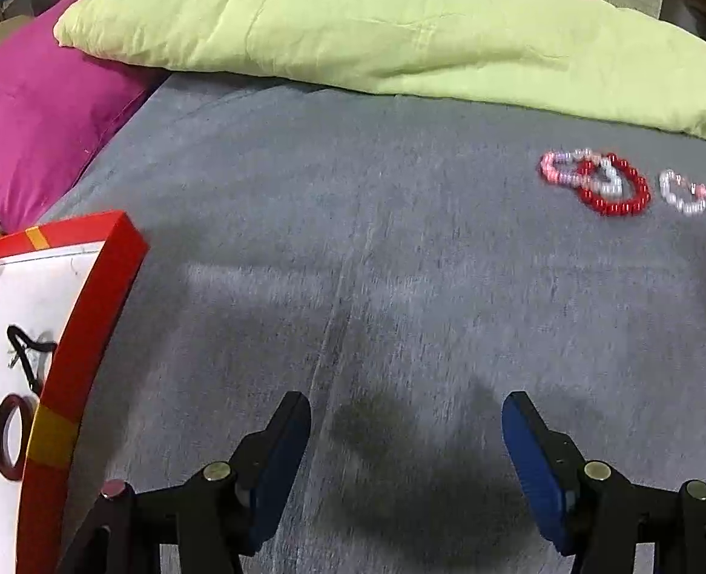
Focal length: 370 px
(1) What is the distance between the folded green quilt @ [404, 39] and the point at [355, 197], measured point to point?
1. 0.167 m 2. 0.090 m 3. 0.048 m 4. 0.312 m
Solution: 1. 0.167 m
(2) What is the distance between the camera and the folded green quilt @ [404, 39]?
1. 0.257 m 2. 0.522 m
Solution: 1. 0.257 m
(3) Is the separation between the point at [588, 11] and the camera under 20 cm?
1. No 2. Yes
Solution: 1. No
